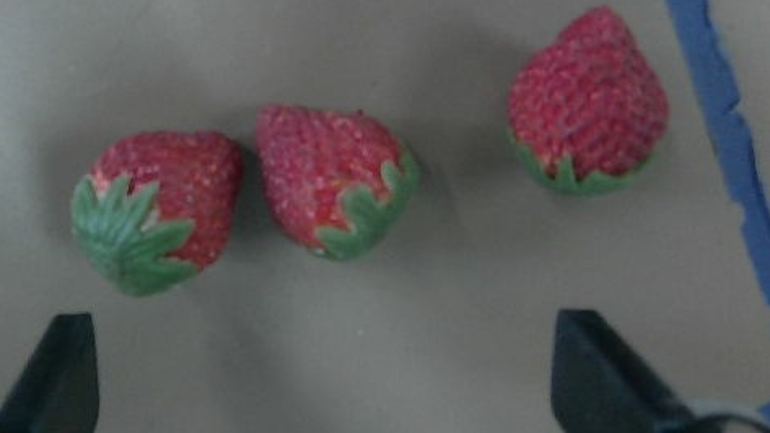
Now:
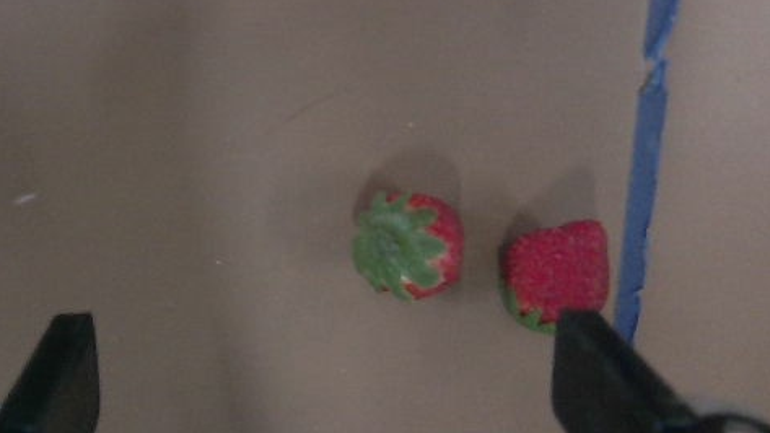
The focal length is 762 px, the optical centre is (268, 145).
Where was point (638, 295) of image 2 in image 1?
[739, 113]
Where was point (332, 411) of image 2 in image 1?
[366, 392]
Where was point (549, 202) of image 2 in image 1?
[544, 19]
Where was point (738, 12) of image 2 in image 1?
out of view
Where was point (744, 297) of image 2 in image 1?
out of view
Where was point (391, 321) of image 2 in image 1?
[393, 248]
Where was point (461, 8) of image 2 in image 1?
out of view
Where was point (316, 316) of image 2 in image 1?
[288, 270]
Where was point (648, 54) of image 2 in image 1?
out of view
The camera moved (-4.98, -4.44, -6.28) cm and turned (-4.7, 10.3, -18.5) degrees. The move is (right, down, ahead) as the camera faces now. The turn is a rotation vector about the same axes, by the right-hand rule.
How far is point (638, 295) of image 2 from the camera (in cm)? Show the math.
Same point in image 1: (739, 113)
Lens distortion: small
Corrected for the turn = (739, 113) rotated by (4.7, -10.3, 18.5) degrees = (565, 174)
Shift in y = 174 − 295 = -121 px
Pixels from centre = 174 − 145 = 29 px
Depth = (focal length × move down − pixels from centre × move ahead) / shift = (762 × (-4.44) − 29 × (-6.28)) / (-121) = (-3383.28 − (-182.12)) / (-121) = -3201.16 / (-121) = 26.5 cm
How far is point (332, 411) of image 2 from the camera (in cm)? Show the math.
Same point in image 1: (366, 392)
Lens distortion: small
Corrected for the turn = (366, 392) rotated by (4.7, -10.3, 18.5) degrees = (158, 322)
Shift in x = 158 − 332 = -174 px
Pixels from centre = 158 − 268 = -110 px
Depth = (focal length × move right − pixels from centre × move ahead) / shift = (762 × (-4.98) − (-110) × (-6.28)) / (-174) = (-3794.76 − 690.8) / (-174) = -4485.56 / (-174) = 25.8 cm
